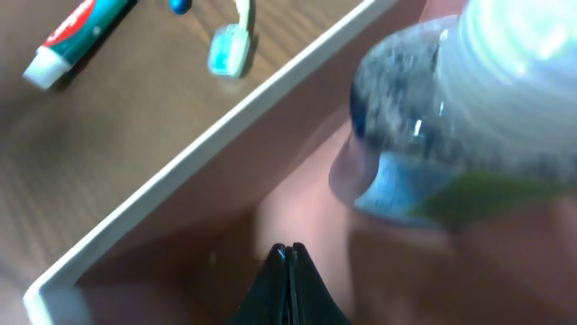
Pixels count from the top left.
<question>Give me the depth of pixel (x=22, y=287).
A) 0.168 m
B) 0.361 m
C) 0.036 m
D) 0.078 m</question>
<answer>A</answer>
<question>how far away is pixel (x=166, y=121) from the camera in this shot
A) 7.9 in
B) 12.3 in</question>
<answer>A</answer>
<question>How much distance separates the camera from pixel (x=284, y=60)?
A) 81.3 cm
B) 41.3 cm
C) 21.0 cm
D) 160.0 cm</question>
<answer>C</answer>
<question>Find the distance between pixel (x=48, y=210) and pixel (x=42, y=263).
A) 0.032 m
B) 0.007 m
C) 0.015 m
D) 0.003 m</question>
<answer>A</answer>
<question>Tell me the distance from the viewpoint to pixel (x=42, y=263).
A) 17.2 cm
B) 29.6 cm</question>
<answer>A</answer>
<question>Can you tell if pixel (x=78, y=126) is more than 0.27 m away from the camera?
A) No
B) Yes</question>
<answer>A</answer>
